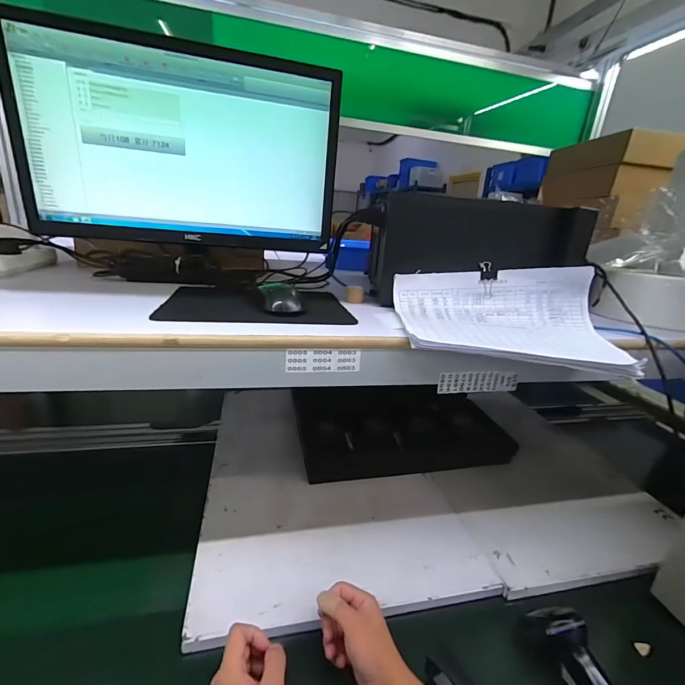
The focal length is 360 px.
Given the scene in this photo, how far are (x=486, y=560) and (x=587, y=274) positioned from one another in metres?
0.475

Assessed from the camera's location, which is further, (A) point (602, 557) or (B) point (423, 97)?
(B) point (423, 97)

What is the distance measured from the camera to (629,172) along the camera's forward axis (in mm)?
815

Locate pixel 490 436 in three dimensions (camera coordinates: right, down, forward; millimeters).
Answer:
(347, 221, 851)

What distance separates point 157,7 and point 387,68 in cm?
141.0

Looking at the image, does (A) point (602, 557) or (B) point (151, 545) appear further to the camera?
(B) point (151, 545)

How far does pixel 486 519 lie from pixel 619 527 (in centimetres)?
30.6

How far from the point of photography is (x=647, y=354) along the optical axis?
1.593ft

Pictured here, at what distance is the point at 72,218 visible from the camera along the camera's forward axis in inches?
23.69

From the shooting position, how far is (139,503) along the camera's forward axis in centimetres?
71.3

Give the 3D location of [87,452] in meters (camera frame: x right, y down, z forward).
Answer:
(-0.482, 0.208, 0.684)

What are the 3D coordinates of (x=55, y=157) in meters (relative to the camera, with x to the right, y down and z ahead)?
(-0.445, -0.287, 0.561)

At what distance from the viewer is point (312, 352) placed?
430 mm

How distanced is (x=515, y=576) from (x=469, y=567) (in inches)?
2.71

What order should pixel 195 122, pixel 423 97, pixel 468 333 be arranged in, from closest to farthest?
1. pixel 468 333
2. pixel 195 122
3. pixel 423 97

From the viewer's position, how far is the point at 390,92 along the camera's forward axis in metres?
2.041

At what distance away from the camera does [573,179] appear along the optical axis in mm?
1045

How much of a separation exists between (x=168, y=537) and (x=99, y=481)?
0.172 metres

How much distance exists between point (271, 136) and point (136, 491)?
722mm

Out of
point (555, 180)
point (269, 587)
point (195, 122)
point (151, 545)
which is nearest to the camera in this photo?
point (269, 587)

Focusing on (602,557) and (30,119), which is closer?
(30,119)

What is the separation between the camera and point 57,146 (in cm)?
55.8

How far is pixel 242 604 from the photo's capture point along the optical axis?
0.510m
